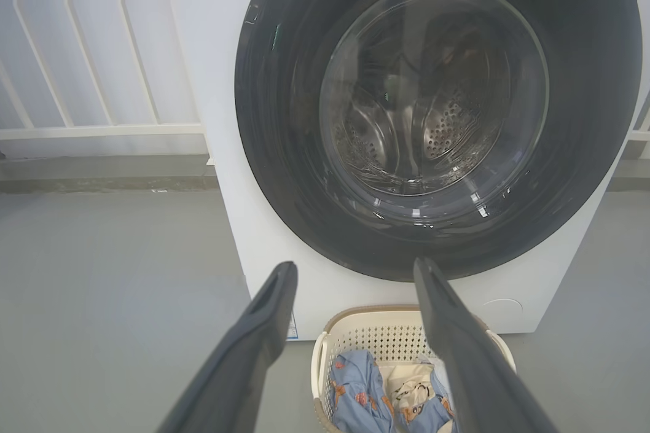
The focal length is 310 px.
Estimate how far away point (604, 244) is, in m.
0.94
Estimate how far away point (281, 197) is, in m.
0.41
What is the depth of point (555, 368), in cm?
57.8
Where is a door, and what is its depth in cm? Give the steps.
Location: (278, 160)
Edges: (242, 140), (623, 140)
Size in pixels = 623 - 242 = 381 px
Real size ~ 46.2 cm
Distance from the camera = focal length * real size / size in pixels = 310 * 46.2 / 381 = 37.6 cm
